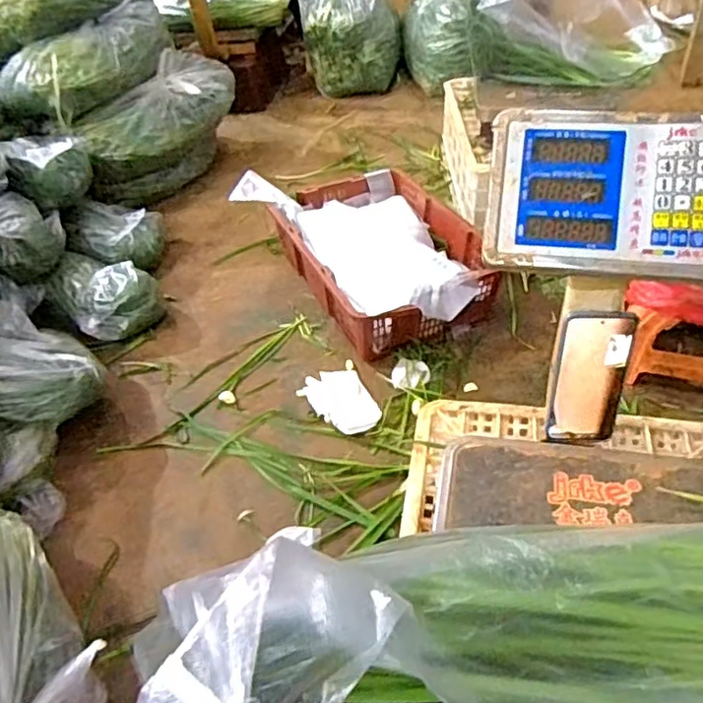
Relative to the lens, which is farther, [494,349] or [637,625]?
[494,349]

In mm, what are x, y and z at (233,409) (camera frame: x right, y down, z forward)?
(-205, 101, 1090)

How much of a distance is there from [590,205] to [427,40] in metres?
1.575

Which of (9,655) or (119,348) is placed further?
(119,348)

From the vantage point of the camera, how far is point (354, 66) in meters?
1.949

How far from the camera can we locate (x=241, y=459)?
1.010m

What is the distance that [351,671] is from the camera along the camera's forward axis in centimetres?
25.5

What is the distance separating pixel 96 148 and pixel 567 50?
3.498 feet

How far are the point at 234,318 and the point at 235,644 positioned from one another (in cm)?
105.4

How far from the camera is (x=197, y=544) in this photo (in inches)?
35.50

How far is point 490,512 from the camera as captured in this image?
0.619 m

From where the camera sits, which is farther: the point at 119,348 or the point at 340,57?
the point at 340,57

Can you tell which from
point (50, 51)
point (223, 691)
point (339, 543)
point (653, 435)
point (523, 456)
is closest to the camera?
point (223, 691)

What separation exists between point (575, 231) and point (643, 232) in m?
0.057

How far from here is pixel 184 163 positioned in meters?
1.628

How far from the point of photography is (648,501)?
609 mm

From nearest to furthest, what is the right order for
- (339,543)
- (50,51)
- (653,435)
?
(653,435) → (339,543) → (50,51)

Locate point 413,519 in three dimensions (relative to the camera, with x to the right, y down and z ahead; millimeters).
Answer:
(71, 193, 718)

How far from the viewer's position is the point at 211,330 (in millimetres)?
1250

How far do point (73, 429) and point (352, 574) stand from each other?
916mm

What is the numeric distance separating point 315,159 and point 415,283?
826mm

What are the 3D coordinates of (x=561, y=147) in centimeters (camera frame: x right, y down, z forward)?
(19.3, -18.7, 57.2)

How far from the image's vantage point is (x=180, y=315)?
128.7 centimetres
